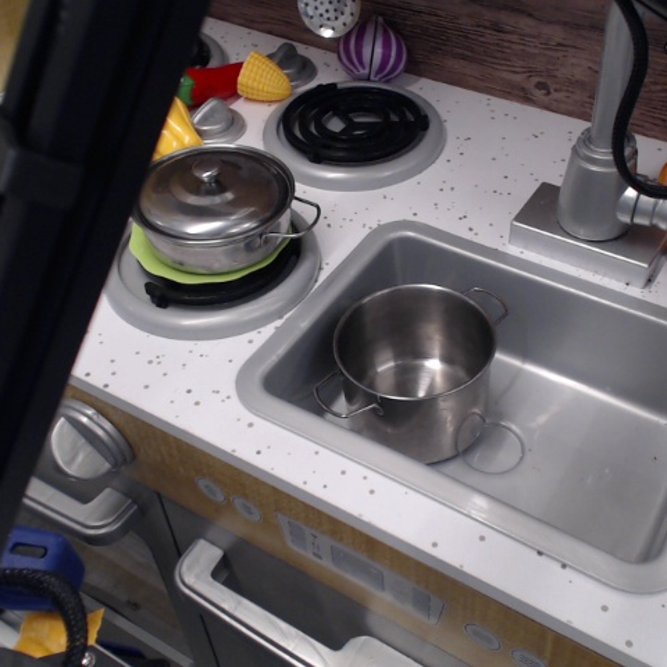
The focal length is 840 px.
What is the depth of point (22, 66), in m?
0.140
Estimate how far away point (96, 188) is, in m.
0.146
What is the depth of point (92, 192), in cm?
14.6
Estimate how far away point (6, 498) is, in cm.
17.2
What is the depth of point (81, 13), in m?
0.128
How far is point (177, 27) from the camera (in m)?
0.139
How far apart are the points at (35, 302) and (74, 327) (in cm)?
1.0
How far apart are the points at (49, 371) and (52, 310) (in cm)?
1.4
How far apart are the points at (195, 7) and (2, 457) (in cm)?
9.4
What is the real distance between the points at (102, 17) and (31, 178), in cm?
2.8
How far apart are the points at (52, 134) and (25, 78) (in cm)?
1.2
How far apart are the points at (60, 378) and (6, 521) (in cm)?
3.6
